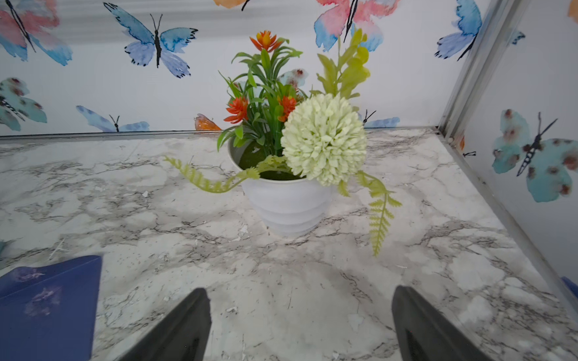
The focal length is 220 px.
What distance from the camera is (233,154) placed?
21.3 centimetres

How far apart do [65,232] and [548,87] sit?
693 mm

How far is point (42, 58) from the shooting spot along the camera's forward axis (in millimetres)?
412

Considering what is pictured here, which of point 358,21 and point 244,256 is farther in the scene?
point 358,21

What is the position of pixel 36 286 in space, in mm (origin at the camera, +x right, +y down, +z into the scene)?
(-287, 112, 265)

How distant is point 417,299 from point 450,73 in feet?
1.525

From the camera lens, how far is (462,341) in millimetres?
64

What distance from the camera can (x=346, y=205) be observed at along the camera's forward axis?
1.060 feet

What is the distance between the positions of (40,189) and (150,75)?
24.9 cm

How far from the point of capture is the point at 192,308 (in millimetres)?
88

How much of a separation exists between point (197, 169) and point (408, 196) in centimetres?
34.9

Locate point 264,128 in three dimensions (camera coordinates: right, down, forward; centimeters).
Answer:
(-2.3, -4.7, 21.4)

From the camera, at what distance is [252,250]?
0.282 metres

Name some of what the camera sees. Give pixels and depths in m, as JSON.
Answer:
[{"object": "potted plant", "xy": [287, 205], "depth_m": 0.217}]

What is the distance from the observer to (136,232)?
0.309m

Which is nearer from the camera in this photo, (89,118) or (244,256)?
(244,256)

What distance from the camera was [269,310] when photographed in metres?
0.235

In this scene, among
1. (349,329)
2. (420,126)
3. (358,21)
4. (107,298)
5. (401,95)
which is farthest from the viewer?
(420,126)
